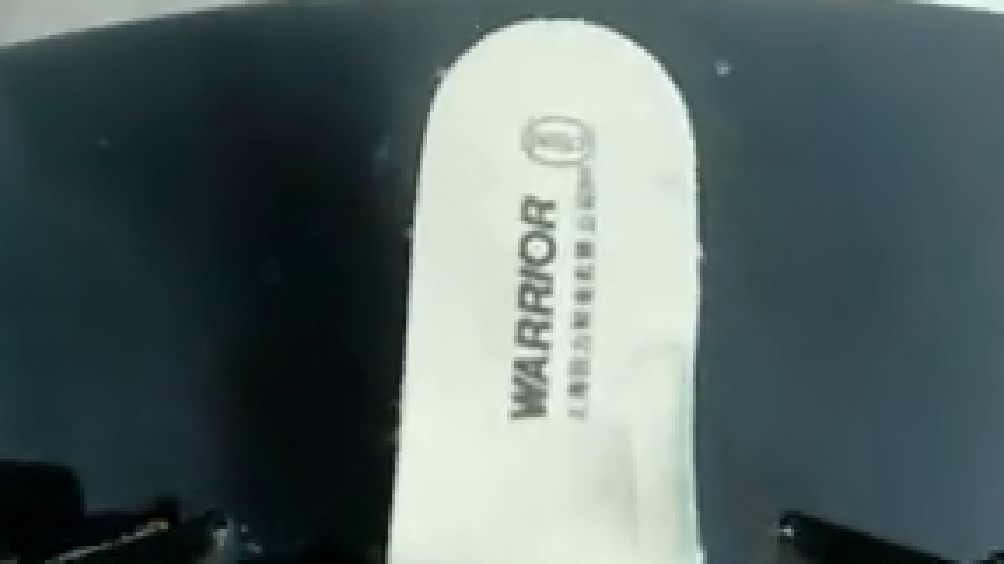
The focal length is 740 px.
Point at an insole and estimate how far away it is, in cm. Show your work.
Position in the image: (543, 478)
Endpoints: (401, 460), (691, 453)
Size in the image = √((691 − 401)² + (460 − 453)²) = 290 px
Real size ≈ 6.8 cm
Depth = focal length × real size / size in the image = 740 × 6.8 / 290 = 17.4 cm
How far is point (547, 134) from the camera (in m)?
0.169
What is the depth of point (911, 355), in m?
0.313
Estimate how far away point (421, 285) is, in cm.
16.4
